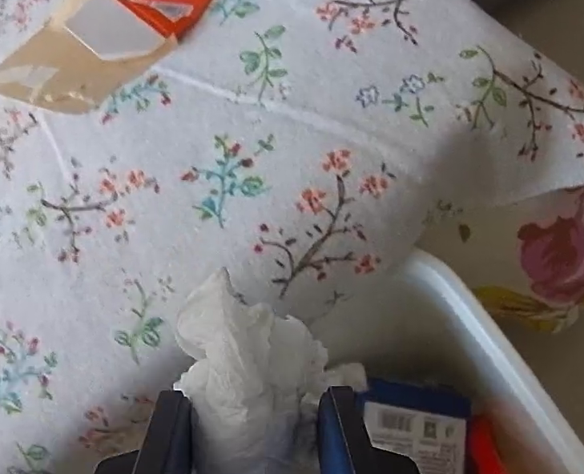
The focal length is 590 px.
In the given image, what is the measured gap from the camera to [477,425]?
14.63 inches

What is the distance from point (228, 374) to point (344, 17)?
0.204 meters

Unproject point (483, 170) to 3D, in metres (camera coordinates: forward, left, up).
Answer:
(0.243, -0.081, 0.028)

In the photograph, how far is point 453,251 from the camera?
299mm

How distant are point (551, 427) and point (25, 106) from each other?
1.049ft

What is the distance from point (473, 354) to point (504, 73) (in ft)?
0.417

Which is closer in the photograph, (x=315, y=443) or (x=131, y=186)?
(x=315, y=443)

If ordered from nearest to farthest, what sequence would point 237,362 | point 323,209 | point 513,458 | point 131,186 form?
point 237,362
point 323,209
point 131,186
point 513,458

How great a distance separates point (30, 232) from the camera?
0.915 feet

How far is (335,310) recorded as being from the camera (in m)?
0.280

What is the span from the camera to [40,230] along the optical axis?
0.906 feet

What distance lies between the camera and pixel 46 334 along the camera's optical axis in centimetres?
25.1

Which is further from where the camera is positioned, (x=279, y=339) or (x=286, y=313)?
(x=286, y=313)

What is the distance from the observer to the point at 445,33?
0.237m

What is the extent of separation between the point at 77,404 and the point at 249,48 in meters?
0.178

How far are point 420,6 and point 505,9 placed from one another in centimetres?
38.8

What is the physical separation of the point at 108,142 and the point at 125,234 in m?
0.054

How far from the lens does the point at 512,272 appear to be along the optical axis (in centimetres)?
30.8

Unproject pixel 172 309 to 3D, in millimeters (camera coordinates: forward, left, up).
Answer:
(231, 47, -28)

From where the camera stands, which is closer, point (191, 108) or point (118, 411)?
point (118, 411)

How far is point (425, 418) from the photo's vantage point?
0.363 metres

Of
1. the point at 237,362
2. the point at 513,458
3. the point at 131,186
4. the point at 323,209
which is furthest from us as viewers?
the point at 513,458

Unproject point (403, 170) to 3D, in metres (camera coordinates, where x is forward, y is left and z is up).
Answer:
(0.224, -0.042, 0.025)
